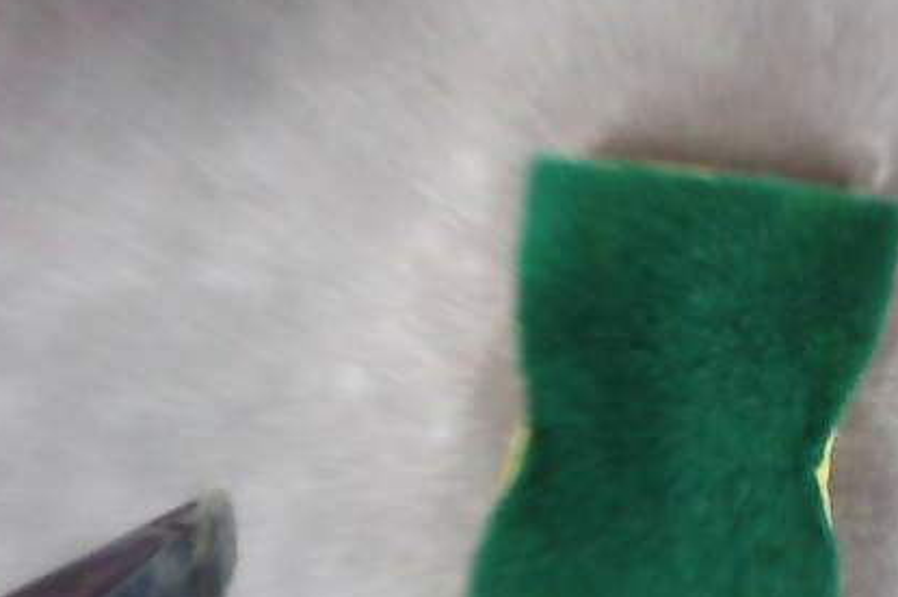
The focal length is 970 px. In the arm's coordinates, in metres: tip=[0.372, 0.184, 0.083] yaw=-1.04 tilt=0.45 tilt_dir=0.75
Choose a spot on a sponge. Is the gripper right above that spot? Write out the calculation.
Sponge: at (680, 442)
Going straight down, the gripper lands at: (598, 492)
Error right in the image ≈ 0.014 m
Error up in the image ≈ 0.009 m
Image right, in the arm's axes = (cos(yaw), sin(yaw)) = (cos(-1.04), sin(-1.04)) = (0.506, -0.862)
Image up, in the arm's axes = (-sin(yaw), cos(yaw)) = (0.862, 0.506)
Move = error right × image right + error up × image up = 0.014 × (0.506, -0.862) + 0.009 × (0.862, 0.506) = (0.015, -0.008) m
Target = tip + move = (0.372, 0.184) + (0.015, -0.008) = (0.387, 0.176) m
Distance to move = √(0.015² + (-0.008)²) = 0.017 m
Lined up (within 0.02 m)? 0.017 < 0.02, so yes
